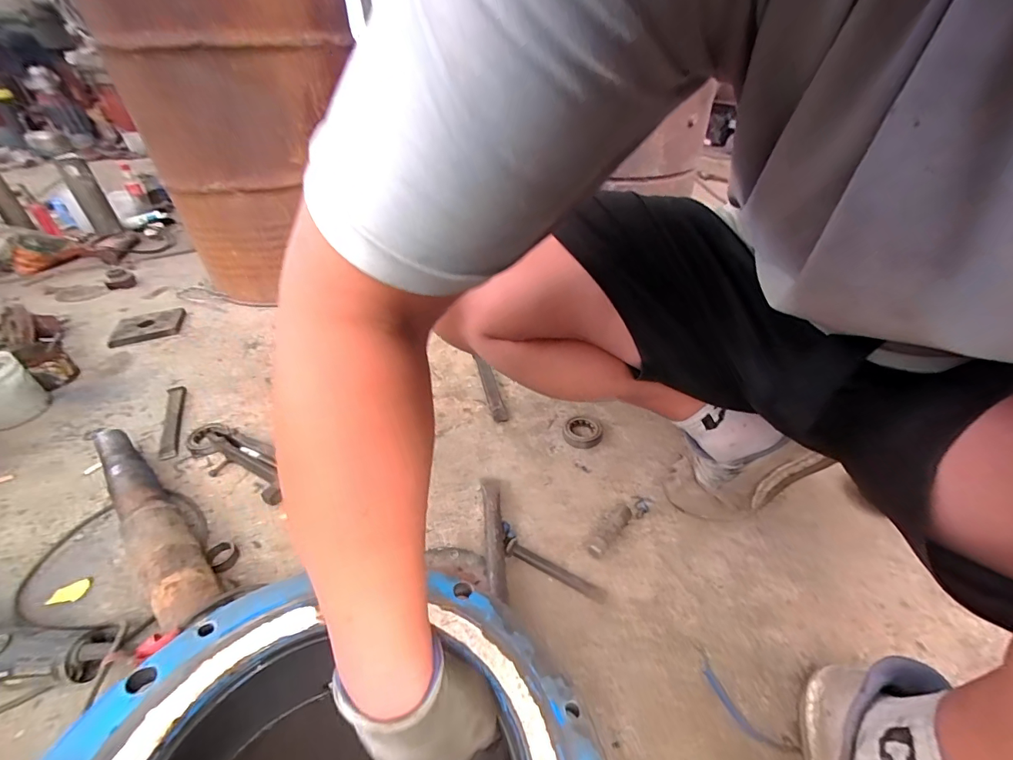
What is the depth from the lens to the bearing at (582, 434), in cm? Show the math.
Opposite edges: (562, 432), (603, 432)
True size across the view ≈ 7.6 cm
Size in the image = 603 - 562 = 41 px
Focal length ≈ 440 px
Depth = focal length * true size / size in the image = 440 * 7.6 / 41 = 81.6 cm
